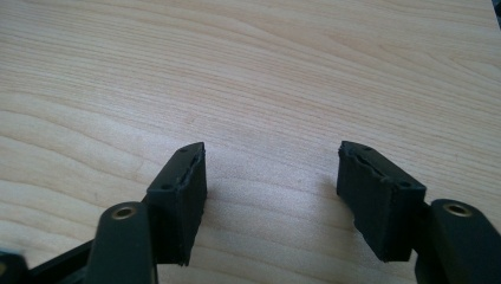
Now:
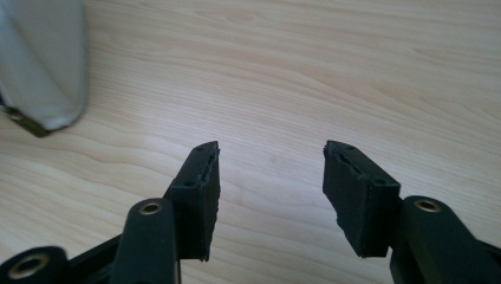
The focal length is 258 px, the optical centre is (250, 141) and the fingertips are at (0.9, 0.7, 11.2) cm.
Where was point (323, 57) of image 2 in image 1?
[264, 2]
